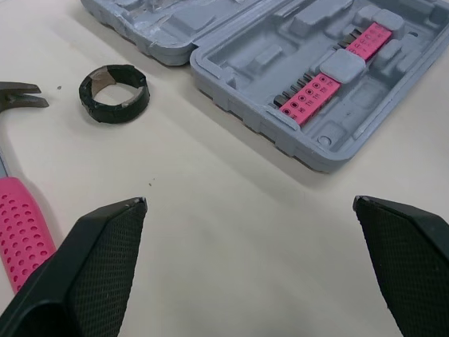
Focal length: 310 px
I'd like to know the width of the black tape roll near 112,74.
In reality, the black tape roll near 112,74 is 1.6 in wide.
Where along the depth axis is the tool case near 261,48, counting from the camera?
Measured from the camera, the tool case near 261,48 is 8.5 in away.
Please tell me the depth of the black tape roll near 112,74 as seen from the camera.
The estimated depth of the black tape roll near 112,74 from the camera is 8.0 in.
